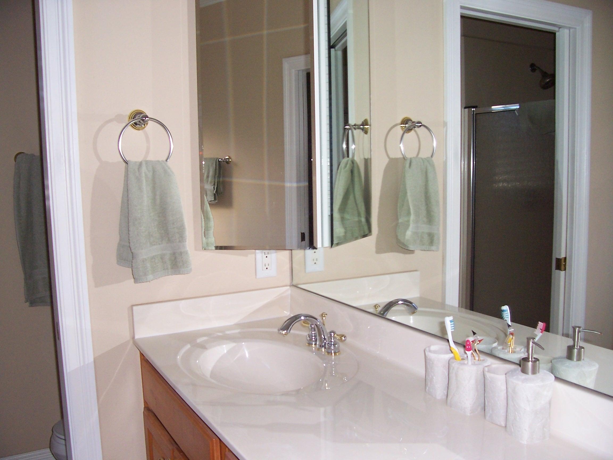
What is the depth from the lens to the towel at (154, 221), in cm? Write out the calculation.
Edges: (139, 161), (156, 279)
True size across the line of sight ≈ 35.2 cm
Size in the image = √((156 - 139)² + (279 - 161)²) = 119 px
Focal length ≈ 600 px
Depth = focal length × true size / size in the image = 600 × 35.2 / 119 = 177.5 cm
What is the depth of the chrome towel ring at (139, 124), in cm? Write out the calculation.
Edges: (117, 140), (172, 140)
True size across the line of sight ≈ 16.3 cm
Size in the image = 172 - 117 = 55 px
Depth = focal length × true size / size in the image = 600 × 16.3 / 55 = 177.8 cm
